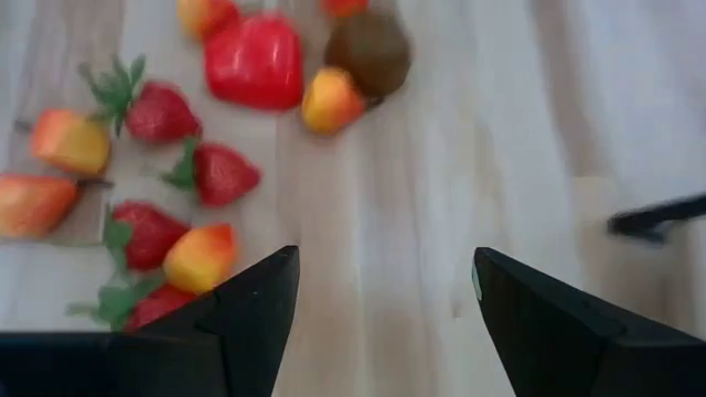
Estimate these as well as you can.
Q: Which half of the picture would contain the orange-red fruit @ column 38, row 197, right or left, after a flip that keeps the left and right edges where they are?
A: Left
Q: Sweeping the brown fruit @ column 368, row 49 away from the orange-red fruit @ column 38, row 197 means moving it which way in the image, right or left?
A: Right
